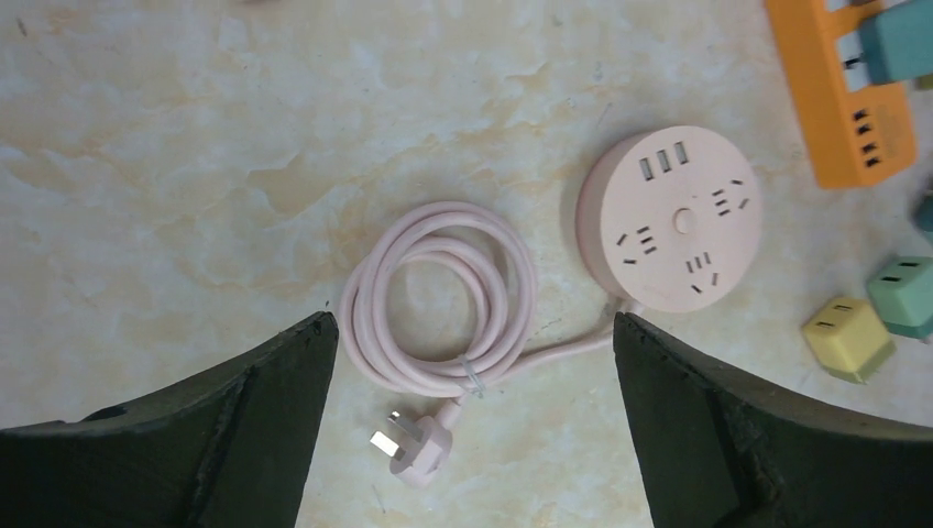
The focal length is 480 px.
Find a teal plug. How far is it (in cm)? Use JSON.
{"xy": [902, 285], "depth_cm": 32.4}
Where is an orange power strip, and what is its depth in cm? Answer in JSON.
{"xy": [853, 112], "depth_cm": 28.9}
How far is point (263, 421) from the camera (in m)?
0.10
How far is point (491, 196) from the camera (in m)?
0.28
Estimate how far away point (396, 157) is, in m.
0.26
